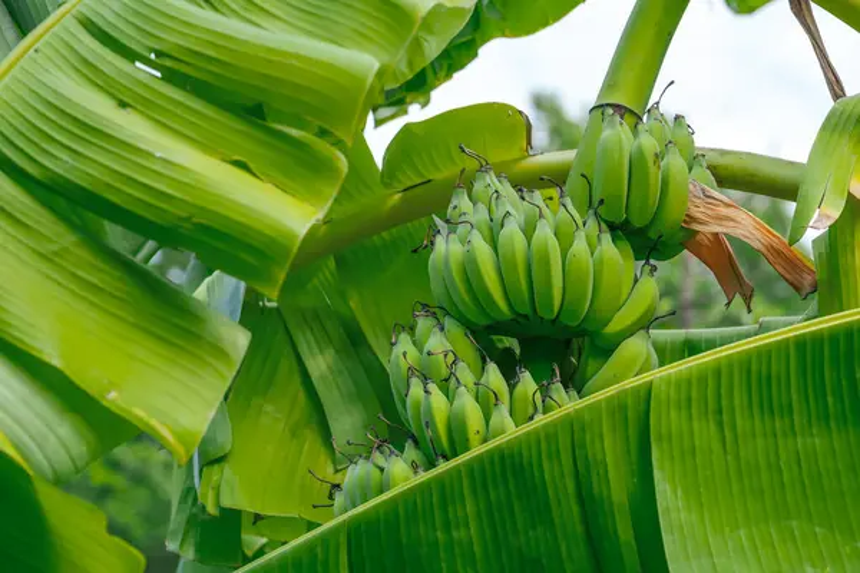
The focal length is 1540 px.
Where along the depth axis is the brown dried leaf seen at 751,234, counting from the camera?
About 1.67 m
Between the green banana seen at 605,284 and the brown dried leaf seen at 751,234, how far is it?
About 0.20 m
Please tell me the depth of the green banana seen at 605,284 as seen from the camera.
About 1.59 m
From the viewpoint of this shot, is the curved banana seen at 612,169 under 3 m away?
Yep
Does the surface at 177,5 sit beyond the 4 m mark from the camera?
Nope
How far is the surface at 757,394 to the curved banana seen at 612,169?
About 0.32 m
